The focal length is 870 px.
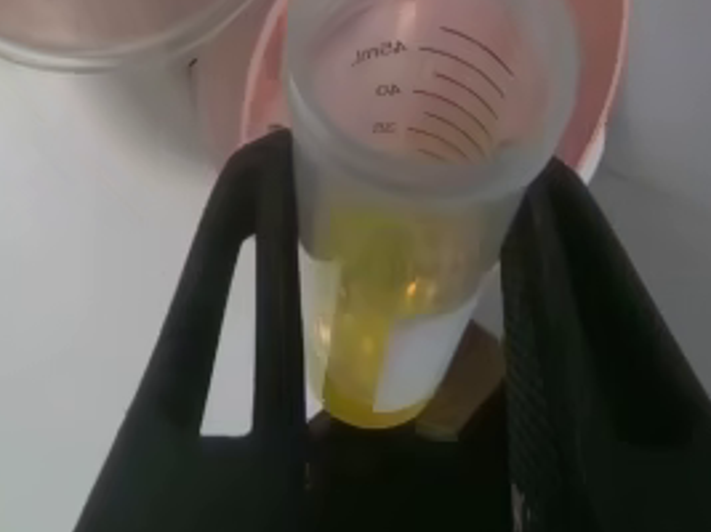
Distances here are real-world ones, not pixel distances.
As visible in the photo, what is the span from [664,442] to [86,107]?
22.0 cm

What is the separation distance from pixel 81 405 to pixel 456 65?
9.50 inches

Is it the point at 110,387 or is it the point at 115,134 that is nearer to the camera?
the point at 115,134

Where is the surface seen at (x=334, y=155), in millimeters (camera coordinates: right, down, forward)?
(-2, -13, 98)

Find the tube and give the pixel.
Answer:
(424, 115)

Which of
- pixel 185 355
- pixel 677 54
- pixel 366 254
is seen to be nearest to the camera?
pixel 185 355

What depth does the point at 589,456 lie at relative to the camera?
0.081m

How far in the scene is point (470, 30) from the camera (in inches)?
4.40

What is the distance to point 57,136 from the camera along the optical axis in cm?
26.0

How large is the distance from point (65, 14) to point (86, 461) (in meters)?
0.171

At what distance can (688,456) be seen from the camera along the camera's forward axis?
8.1cm

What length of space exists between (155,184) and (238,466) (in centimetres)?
22.2

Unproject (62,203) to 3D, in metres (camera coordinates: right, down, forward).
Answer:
(-0.094, -0.020, 0.272)

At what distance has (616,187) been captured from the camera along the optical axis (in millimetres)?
484

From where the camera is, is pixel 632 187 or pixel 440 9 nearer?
pixel 440 9

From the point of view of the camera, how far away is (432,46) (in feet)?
0.380

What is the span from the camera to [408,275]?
116 mm

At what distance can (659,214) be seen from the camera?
471 mm
